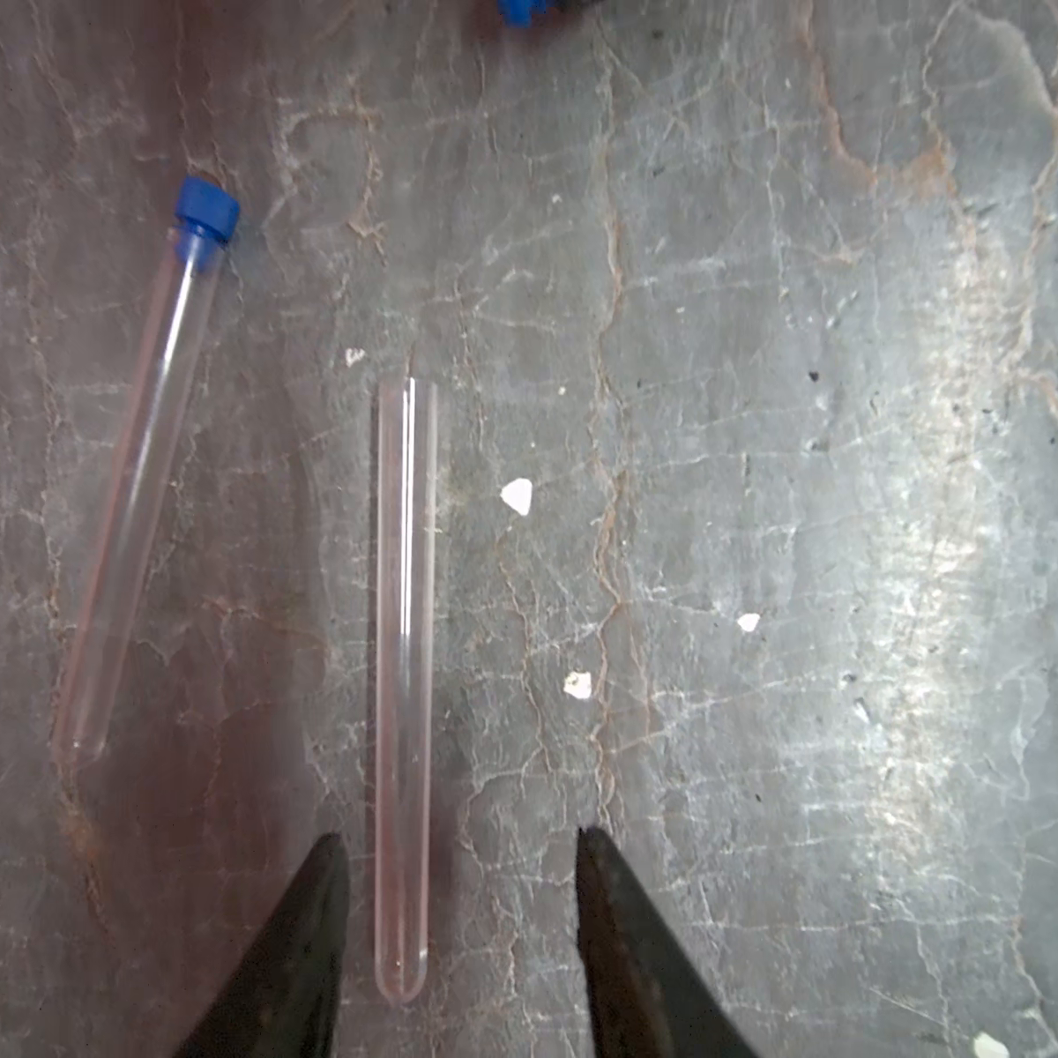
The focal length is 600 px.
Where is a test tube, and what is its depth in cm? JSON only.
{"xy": [406, 398], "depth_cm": 16.0}
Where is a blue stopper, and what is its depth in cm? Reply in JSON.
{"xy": [206, 207], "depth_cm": 16.7}
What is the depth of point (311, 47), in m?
0.174
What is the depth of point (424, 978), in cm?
16.3
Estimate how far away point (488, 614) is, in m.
0.160
